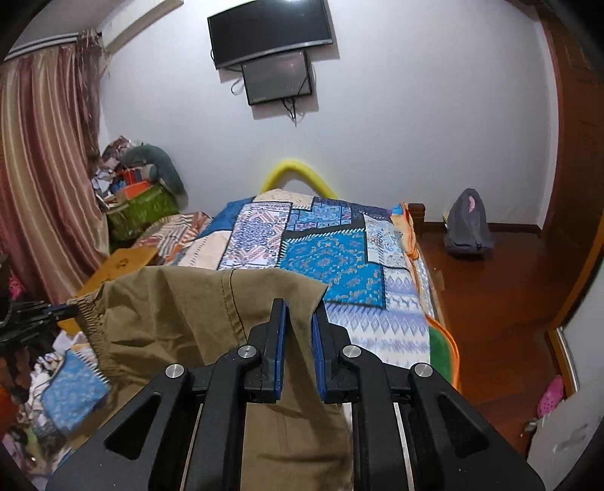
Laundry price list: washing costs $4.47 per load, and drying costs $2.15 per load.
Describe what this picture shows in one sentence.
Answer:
A robot gripper holds up a brown garment in a bedroom with a patchwork-covered bed, striped curtains and a reddish wooden floor.
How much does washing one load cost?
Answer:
$4.47 per load
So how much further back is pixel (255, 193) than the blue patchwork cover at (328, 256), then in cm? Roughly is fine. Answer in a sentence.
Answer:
Measured from the camera, pixel (255, 193) sits behind the blue patchwork cover at (328, 256) by 108 cm.
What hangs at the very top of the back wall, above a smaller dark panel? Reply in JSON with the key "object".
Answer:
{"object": "a flat-screen TV"}
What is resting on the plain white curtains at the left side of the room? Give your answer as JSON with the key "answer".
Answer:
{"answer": "The curtains at the left aren't plain white; they are striped in reddish-brown and beige tones."}
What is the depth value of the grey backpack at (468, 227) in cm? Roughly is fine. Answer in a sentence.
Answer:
The camera depth at the grey backpack at (468, 227) is 110 cm.
